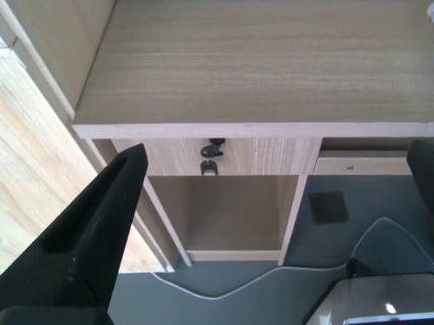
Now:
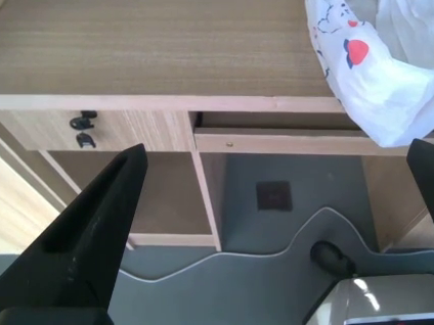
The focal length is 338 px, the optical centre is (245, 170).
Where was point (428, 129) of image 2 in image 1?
out of view
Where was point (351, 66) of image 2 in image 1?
out of view
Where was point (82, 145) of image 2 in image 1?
[203, 172]
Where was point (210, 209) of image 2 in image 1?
[291, 227]
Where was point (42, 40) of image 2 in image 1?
[162, 62]
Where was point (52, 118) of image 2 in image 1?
[174, 144]
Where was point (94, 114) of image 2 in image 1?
[222, 141]
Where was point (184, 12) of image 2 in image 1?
[302, 30]
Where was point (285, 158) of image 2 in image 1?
hidden
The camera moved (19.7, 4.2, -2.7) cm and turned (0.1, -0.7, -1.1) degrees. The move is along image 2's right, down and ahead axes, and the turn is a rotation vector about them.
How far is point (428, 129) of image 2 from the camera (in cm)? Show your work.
Match in image 1: out of view, so can't triangulate
Depth by eye ≈ 40.6 cm
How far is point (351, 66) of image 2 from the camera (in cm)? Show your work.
Match in image 1: out of view, so can't triangulate
Depth by eye ≈ 35.6 cm
